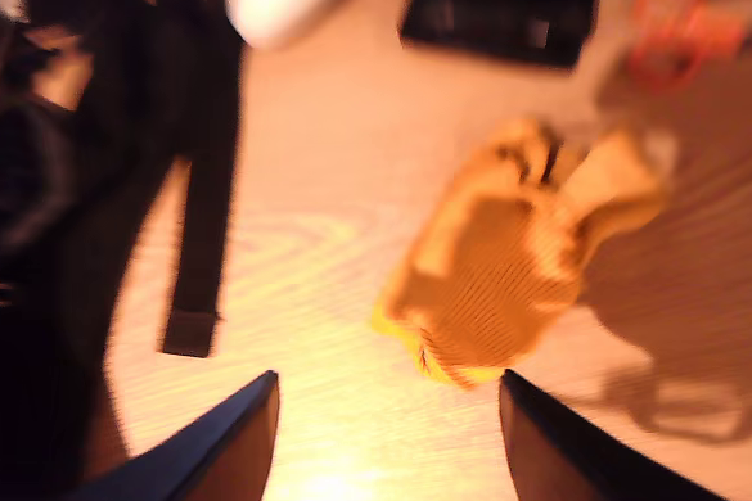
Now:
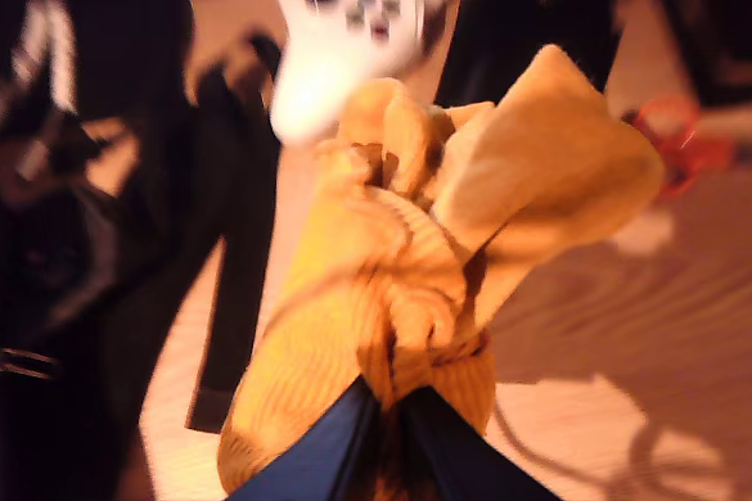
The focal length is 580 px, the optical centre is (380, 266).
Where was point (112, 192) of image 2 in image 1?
[67, 103]
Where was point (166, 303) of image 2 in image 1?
[128, 223]
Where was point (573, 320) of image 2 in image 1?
hidden
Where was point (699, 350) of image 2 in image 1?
[703, 250]
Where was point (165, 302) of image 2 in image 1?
[127, 221]
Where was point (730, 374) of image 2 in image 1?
[736, 275]
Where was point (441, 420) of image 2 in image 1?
on the gripper
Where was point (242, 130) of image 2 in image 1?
[201, 29]
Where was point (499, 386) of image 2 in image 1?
hidden
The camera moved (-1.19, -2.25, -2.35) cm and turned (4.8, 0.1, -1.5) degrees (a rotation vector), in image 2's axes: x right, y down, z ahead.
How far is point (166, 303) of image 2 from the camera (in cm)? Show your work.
Match in image 1: (128, 223)
Lens distortion: small
With the camera's turn undone = (128, 223) rotated by (-4.8, -0.1, 1.5) degrees = (128, 265)
Disparity in x = 128 - 166 = -38 px
Pixels from centre = 128 - 380 = -252 px
Depth = (focal length * move right - pixels from centre * move ahead) / disparity = (580 * (-1.19) - (-252) * (-2.35)) / (-38) = (-690.2 - 592.2) / (-38) = -1282.4 / (-38) = 33.7 cm
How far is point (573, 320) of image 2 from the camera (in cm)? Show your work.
Match in image 1: hidden, so can't triangulate
Depth ≈ 30.5 cm
